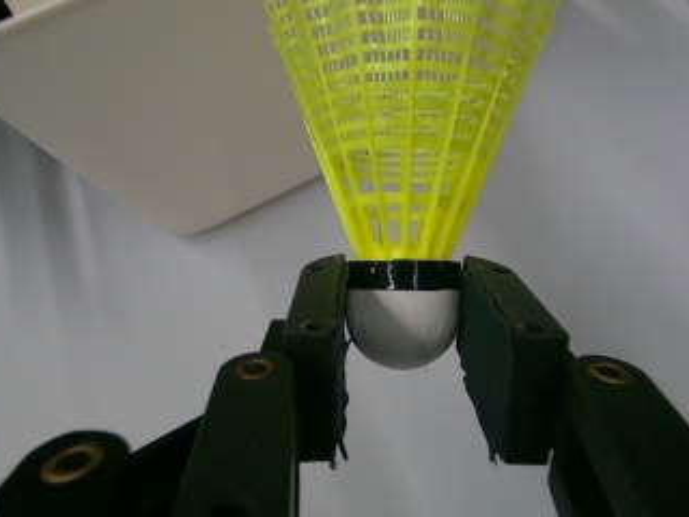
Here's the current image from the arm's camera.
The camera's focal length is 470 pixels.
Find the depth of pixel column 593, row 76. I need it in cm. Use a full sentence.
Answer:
Measured from the camera, pixel column 593, row 76 is 26.8cm away.
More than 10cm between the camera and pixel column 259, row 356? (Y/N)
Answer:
N
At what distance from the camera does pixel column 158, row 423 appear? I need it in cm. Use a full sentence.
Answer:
Pixel column 158, row 423 is at a depth of 23.6cm.
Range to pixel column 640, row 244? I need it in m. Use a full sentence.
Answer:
Pixel column 640, row 244 lies at roughly 0.225m from the camera.
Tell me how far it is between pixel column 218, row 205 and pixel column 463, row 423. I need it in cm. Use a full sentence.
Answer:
The estimated distance from pixel column 463, row 423 to pixel column 218, row 205 is 16.3cm.
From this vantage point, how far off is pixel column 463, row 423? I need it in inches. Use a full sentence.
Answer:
From the viewpoint of this photo, pixel column 463, row 423 is 8.2in away.
